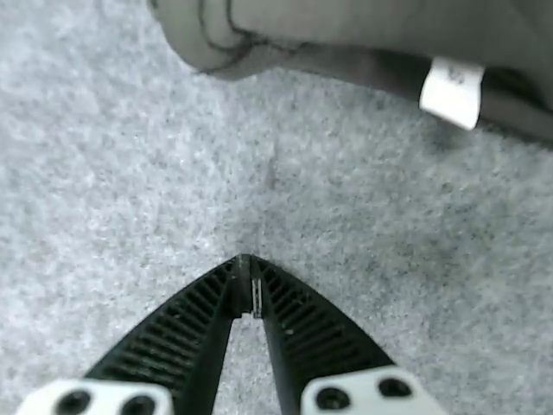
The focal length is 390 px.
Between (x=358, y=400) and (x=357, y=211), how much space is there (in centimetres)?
5.9

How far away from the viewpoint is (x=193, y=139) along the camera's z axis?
0.111 m

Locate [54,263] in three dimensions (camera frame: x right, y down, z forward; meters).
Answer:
(-0.065, 0.019, 0.122)

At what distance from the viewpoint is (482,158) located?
115mm

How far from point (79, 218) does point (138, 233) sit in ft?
0.059

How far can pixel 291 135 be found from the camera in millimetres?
112

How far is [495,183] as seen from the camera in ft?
0.385

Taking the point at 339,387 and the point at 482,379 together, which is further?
the point at 482,379

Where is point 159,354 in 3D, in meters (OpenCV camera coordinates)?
(-0.023, 0.033, 0.086)

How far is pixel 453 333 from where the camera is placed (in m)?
0.132

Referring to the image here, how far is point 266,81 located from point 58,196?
6.9cm

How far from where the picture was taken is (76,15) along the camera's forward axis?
0.101 meters

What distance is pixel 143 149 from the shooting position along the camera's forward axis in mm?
112

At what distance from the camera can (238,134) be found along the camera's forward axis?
11.1 centimetres

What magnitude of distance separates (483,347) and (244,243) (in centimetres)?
9.0

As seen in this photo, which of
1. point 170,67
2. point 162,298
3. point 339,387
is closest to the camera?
point 339,387

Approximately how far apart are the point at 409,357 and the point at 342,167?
0.234 ft

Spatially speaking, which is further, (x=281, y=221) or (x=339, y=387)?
(x=281, y=221)

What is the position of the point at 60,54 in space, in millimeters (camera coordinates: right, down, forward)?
(-54, -39, 104)

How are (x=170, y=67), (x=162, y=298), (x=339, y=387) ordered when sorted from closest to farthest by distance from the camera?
(x=339, y=387)
(x=170, y=67)
(x=162, y=298)

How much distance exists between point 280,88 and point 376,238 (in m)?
0.054

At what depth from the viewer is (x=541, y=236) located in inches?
4.83

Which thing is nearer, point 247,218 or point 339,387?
point 339,387
